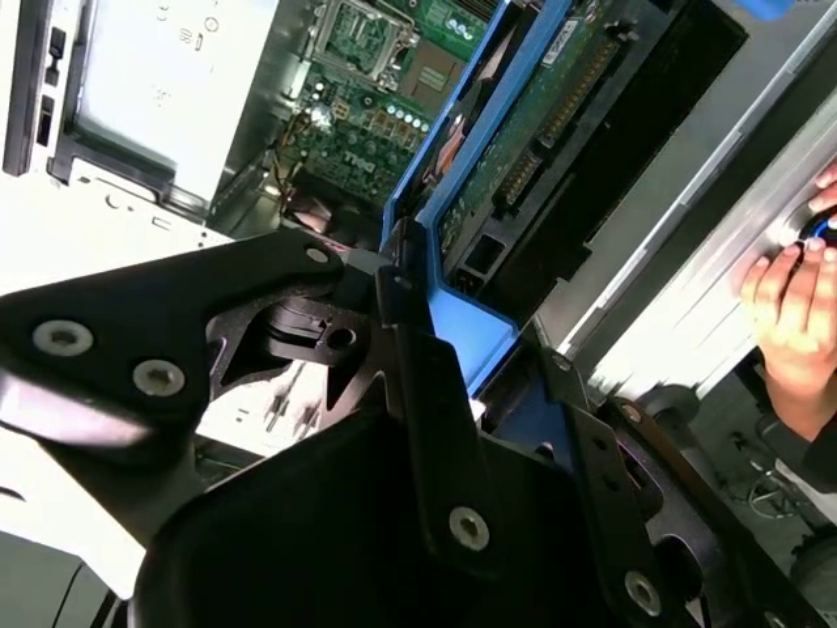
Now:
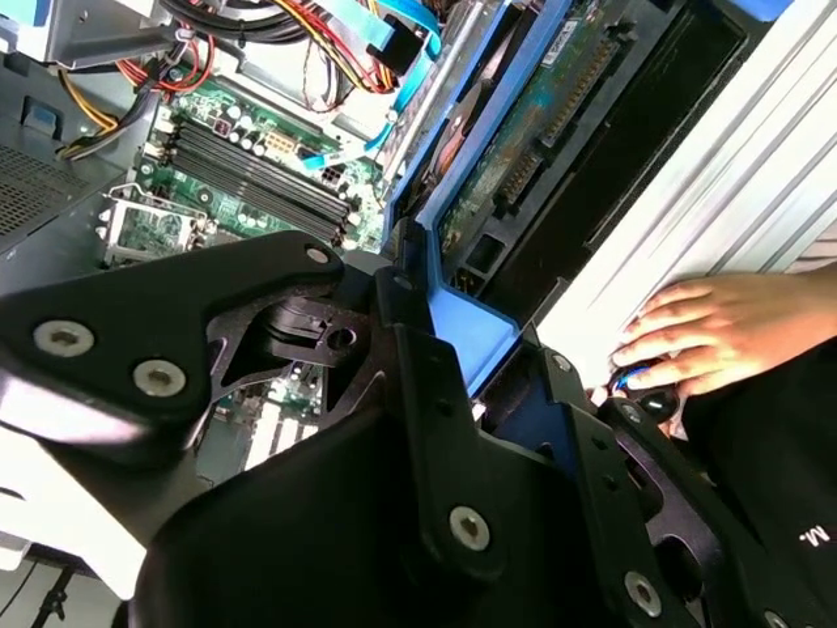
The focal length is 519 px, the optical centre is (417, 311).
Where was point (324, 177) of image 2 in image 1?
out of view
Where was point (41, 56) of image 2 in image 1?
out of view
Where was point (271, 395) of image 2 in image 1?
hidden
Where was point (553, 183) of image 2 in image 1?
moved
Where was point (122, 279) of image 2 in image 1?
on the gripper
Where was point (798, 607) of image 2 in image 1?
on the gripper
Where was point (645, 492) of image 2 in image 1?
on the gripper
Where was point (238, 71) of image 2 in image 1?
out of view
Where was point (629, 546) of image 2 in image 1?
on the gripper
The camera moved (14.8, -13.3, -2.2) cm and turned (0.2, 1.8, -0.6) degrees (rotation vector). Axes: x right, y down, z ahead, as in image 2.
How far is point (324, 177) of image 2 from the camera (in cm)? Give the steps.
Same point in image 1: out of view, so can't triangulate
Depth ≈ 37.7 cm
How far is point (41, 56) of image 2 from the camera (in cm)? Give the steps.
Same point in image 1: out of view, so can't triangulate
Depth ≈ 20.8 cm
